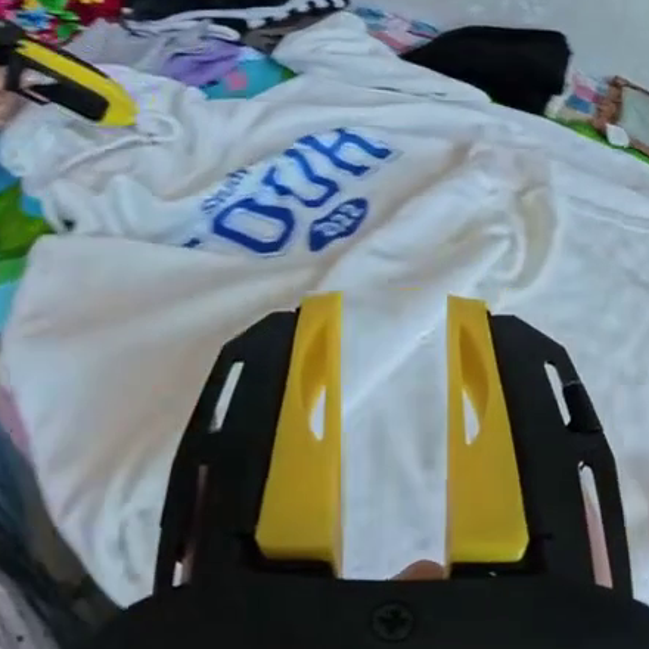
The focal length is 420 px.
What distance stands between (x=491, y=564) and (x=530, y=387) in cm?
3.8

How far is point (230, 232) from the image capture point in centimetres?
36.6

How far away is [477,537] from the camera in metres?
0.059

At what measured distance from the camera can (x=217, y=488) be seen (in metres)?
0.071

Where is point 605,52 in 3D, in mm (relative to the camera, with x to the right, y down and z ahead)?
(559, -562, 613)

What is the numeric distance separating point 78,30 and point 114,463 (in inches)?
34.41

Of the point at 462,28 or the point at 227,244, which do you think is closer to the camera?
the point at 227,244

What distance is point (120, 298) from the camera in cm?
32.8

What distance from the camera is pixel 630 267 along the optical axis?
313 mm

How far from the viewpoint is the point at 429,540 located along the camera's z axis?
215mm

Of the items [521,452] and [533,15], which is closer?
[521,452]

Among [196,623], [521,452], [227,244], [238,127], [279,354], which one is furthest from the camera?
[238,127]

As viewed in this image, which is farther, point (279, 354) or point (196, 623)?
point (279, 354)

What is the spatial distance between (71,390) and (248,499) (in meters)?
0.280

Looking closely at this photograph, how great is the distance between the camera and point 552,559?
53 millimetres

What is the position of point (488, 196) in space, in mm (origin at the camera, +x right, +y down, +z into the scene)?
(162, -127, 381)

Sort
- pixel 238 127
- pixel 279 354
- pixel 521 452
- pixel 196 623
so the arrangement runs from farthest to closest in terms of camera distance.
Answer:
1. pixel 238 127
2. pixel 279 354
3. pixel 521 452
4. pixel 196 623

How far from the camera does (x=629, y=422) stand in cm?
23.1

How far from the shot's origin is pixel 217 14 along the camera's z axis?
59.4 centimetres

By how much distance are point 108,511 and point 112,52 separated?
723mm

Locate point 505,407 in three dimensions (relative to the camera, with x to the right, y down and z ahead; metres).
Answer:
(0.036, 0.017, 0.077)

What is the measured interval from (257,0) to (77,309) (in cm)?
61.0

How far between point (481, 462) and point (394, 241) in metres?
0.291
